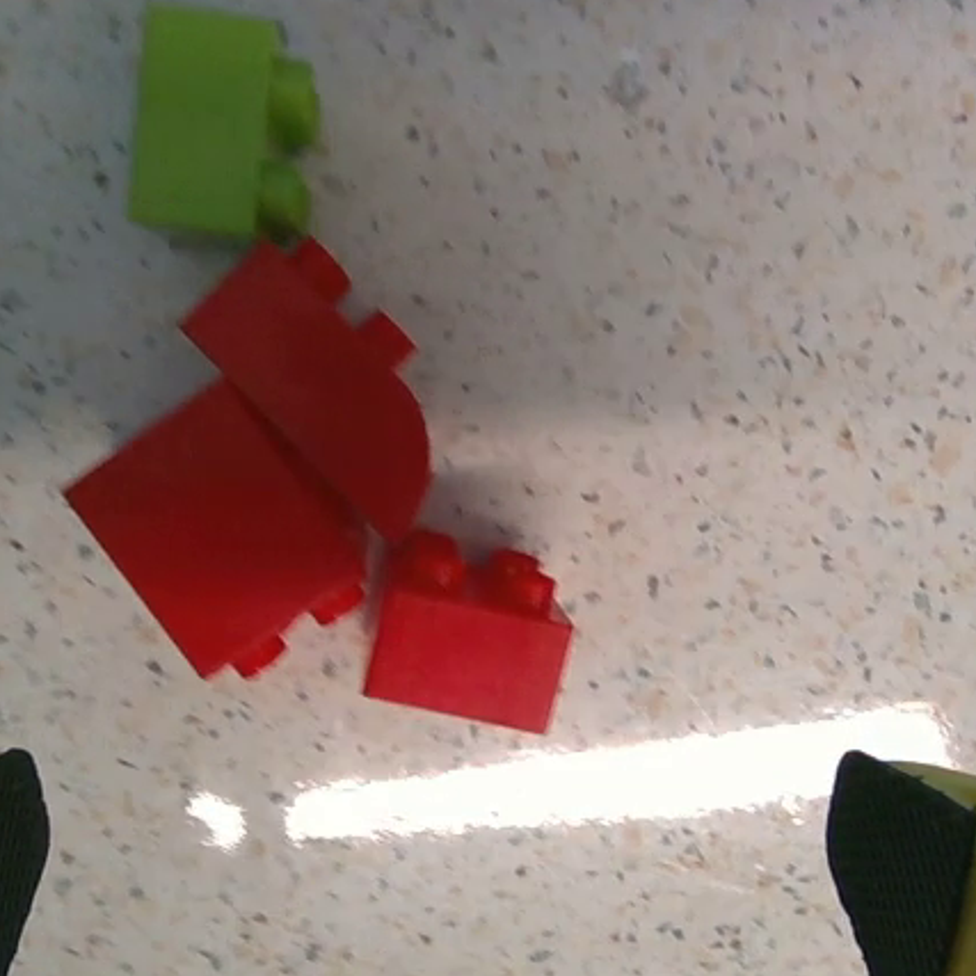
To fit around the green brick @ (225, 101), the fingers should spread 3 cm.
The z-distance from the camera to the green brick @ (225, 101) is 13 cm.
